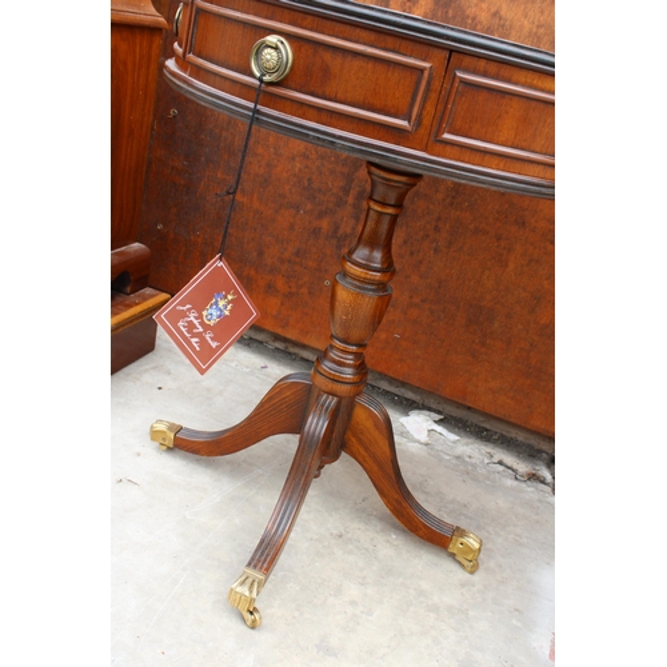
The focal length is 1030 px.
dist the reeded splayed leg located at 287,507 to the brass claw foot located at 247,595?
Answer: 0.116 metres
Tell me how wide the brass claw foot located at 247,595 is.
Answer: 0.033 metres
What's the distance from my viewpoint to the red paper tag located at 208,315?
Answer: 1.054 metres
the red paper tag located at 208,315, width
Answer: 0.079 metres
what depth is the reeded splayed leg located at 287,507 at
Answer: 1.102 metres
